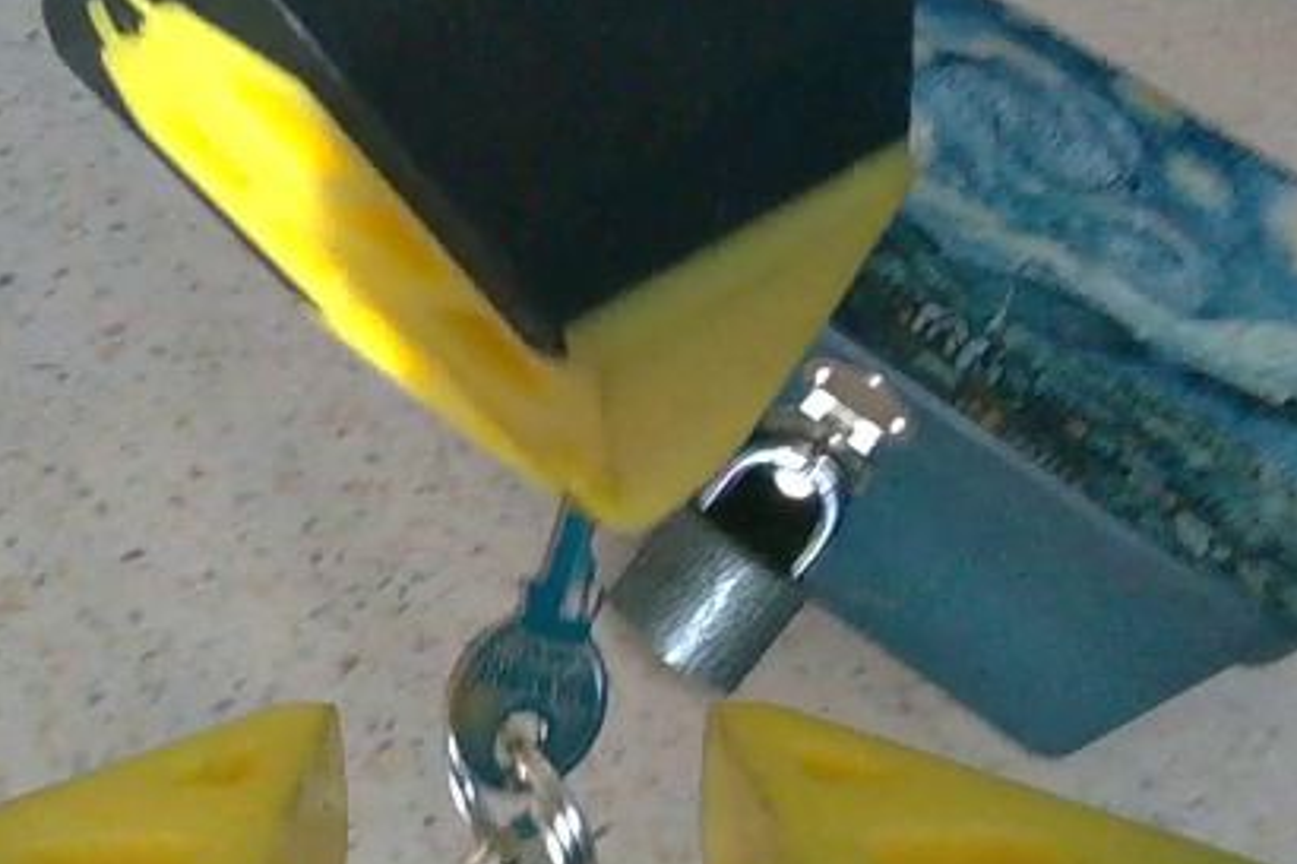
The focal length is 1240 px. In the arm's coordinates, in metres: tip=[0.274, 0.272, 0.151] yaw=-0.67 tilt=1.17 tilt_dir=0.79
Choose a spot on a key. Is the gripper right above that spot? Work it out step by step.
Key: pixel (533, 691)
Where the gripper would land: below the picture
Error right in the picture: about 0.006 m
Error up in the picture: about 0.012 m
Picture right, in the arm's axes = (cos(yaw), sin(yaw)) = (cos(-0.67), sin(-0.67)) = (0.784, -0.621)
Picture up, in the arm's axes = (-sin(yaw), cos(yaw)) = (0.621, 0.784)
Move = error right * picture right + error up * picture up = 0.006 * (0.784, -0.621) + 0.012 * (0.621, 0.784) = (0.012, 0.006) m
New position = tip + move = (0.274, 0.272) + (0.012, 0.006) = (0.286, 0.278) m
Length of the move = sqrt(0.012^2 + 0.006^2) = 0.013 m
Lined up (within 0.02 m)? 0.013 < 0.02, so yes
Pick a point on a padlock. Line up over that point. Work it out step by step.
Padlock: pixel (729, 561)
Where the gripper would land: below the picture
Error right in the picture: about 0.073 m
Error up in the picture: about 0.085 m
Picture right, in the arm's axes = (cos(yaw), sin(yaw)) = (cos(-0.67), sin(-0.67)) = (0.784, -0.621)
Picture up, in the arm's axes = (-sin(yaw), cos(yaw)) = (0.621, 0.784)
Move = error right * picture right + error up * picture up = 0.073 * (0.784, -0.621) + 0.085 * (0.621, 0.784) = (0.110, 0.021) m
New position = tip + move = (0.274, 0.272) + (0.110, 0.021) = (0.384, 0.293) m
Length of the move = sqrt(0.110^2 + 0.021^2) = 0.112 m
Already lined up (within 0.02 m)? 0.112 >= 0.02, so no
